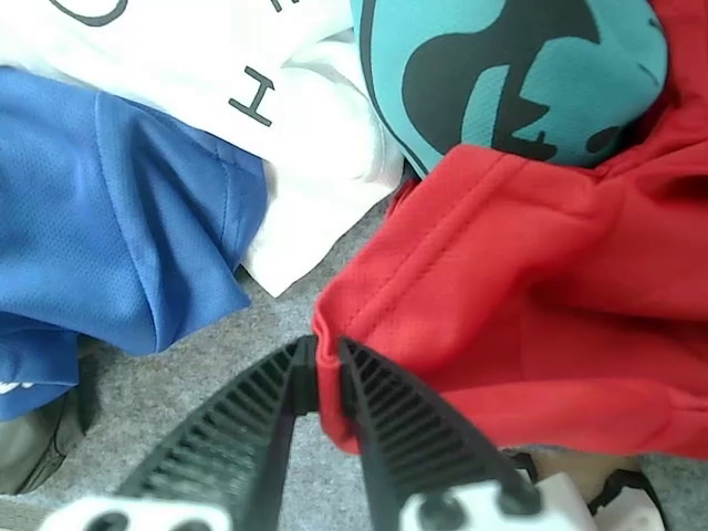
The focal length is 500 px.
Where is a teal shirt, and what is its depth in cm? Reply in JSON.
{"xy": [520, 66], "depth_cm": 12.8}
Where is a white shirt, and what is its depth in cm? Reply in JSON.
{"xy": [278, 100], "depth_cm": 18.8}
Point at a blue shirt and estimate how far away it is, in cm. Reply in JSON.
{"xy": [112, 221], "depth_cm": 17.7}
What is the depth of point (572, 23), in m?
0.119
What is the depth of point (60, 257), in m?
0.171
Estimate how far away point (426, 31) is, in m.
0.133
